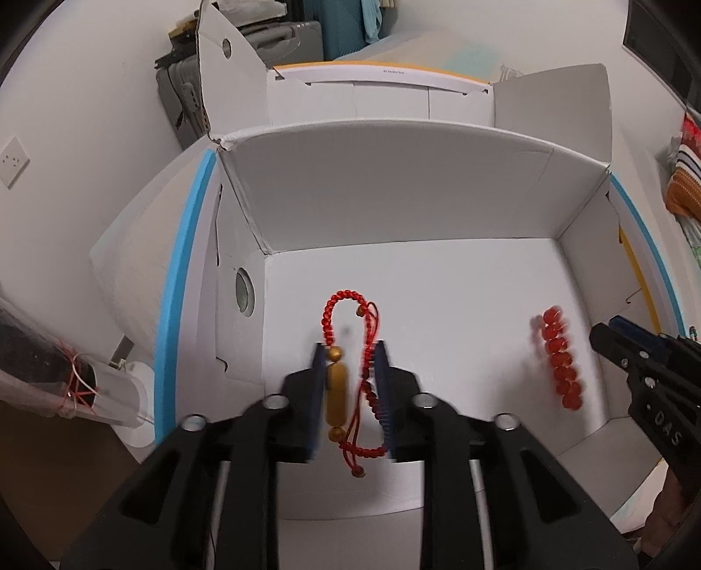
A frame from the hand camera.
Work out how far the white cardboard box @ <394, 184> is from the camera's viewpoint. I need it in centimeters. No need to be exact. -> About 18 cm.
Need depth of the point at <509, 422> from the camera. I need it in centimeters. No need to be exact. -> Approximately 6 cm.
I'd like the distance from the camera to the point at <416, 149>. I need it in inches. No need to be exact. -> It's roughly 6 in from the lens.
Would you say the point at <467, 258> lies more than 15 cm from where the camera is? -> yes
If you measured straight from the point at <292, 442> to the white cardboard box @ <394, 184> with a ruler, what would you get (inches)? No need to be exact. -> approx 7 in
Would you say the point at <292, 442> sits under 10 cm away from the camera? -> yes
